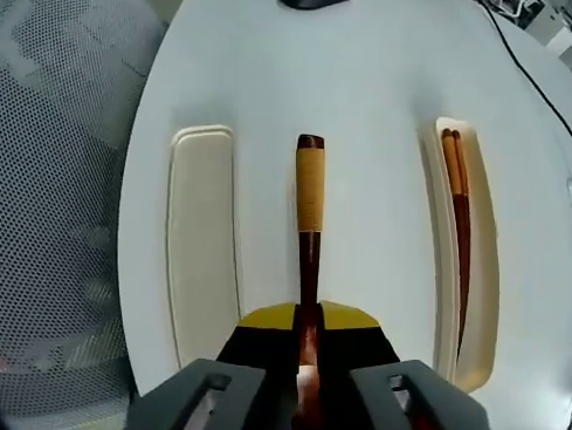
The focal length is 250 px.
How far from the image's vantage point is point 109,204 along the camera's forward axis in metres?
0.200

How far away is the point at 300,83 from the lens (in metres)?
0.195

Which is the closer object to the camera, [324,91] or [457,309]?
[457,309]

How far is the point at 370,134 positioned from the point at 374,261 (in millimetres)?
102

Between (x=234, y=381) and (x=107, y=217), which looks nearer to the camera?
(x=234, y=381)

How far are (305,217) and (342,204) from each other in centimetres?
5.3

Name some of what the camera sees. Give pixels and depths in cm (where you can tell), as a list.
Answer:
- dark wooden utensil (310, 212): 13.2 cm
- mesh office chair (46, 189)
- black cable (544, 96)
- white table (373, 60): 20.5 cm

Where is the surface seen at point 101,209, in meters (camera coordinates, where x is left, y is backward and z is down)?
(0.179, -0.191, -0.001)

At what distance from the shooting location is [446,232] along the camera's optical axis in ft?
0.529

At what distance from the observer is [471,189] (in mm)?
168

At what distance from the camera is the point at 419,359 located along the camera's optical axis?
0.502 ft

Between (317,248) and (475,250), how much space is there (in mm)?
142

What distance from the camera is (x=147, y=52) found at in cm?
22.7

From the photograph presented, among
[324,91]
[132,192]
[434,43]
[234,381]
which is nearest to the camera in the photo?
[234,381]

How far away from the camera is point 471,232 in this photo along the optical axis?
164 mm

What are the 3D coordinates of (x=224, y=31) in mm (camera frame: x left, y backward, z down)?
(72, -209, -197)

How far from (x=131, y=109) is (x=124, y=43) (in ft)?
0.307

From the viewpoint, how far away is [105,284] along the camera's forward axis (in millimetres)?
178
